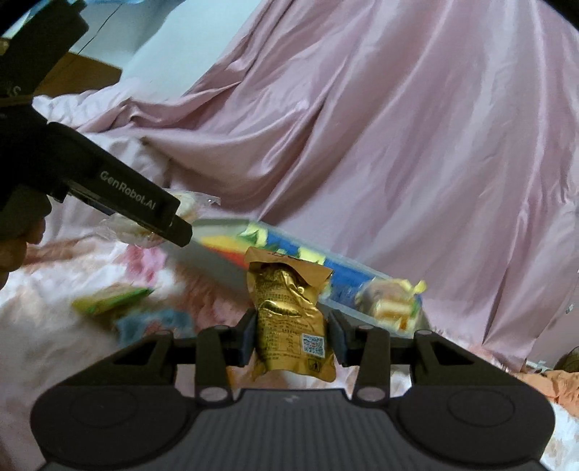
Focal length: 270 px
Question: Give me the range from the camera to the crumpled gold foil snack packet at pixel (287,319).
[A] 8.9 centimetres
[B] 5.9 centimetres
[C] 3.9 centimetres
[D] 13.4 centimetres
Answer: [D] 13.4 centimetres

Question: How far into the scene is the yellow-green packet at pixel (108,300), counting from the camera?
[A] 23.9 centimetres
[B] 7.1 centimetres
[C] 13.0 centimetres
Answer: [A] 23.9 centimetres

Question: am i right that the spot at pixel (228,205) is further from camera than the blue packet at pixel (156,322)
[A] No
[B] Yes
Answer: [B] Yes

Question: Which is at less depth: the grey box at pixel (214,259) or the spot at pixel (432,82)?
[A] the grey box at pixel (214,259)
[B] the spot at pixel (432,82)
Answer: [A] the grey box at pixel (214,259)

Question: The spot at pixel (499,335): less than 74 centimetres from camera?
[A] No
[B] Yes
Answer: [B] Yes

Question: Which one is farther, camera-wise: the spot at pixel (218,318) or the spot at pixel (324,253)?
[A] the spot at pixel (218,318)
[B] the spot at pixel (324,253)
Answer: [B] the spot at pixel (324,253)

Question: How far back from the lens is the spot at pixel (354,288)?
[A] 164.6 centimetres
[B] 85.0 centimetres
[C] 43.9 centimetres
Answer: [C] 43.9 centimetres

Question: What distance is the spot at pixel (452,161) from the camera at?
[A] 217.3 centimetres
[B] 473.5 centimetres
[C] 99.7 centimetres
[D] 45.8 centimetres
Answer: [D] 45.8 centimetres

